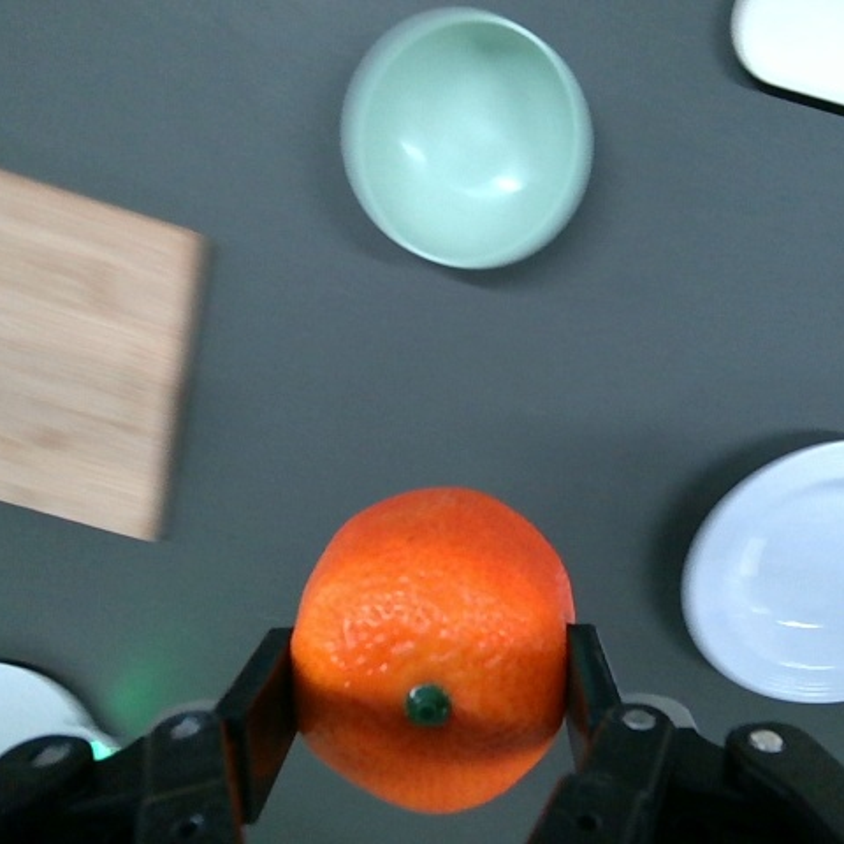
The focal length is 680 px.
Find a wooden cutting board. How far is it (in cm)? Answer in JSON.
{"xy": [51, 298], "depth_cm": 46.2}
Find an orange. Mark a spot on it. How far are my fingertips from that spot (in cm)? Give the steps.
Where the fingertips would meet: pixel (433, 687), depth ≈ 16.4 cm
Orange: pixel (433, 616), depth ≈ 13.7 cm
Forward = object depth - fingertip depth = 13.7 - 16.4 = -2.7 cm
Right of the fingertips ≈ 0.2 cm
Down from the fingertips ≈ -2.5 cm
Straight-line distance = sqrt(forward^2 + right^2 + down^2) = sqrt((-2.7)^2 + 0.2^2 + (-2.5)^2) = 3.7 cm
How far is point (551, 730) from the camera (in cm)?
14.5
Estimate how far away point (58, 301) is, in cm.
46.3
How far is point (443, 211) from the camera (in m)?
0.429
